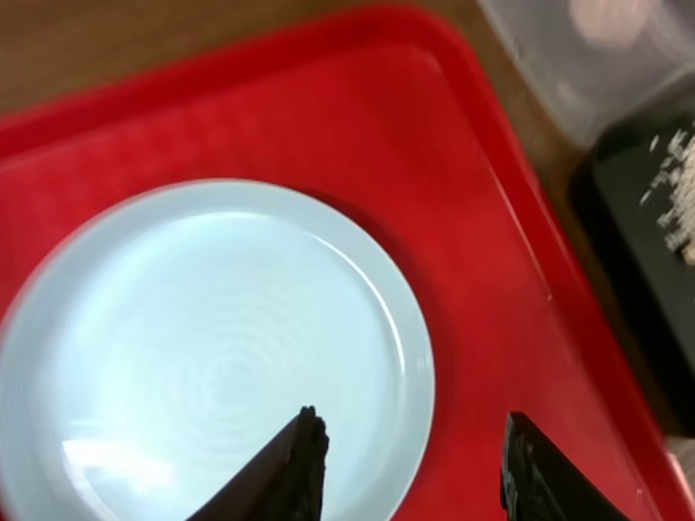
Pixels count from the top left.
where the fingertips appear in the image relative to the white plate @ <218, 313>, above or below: below
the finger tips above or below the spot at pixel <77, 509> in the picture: above
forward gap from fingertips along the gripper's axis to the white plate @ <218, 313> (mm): 129
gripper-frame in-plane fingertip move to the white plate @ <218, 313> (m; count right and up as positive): -0.09, -0.05
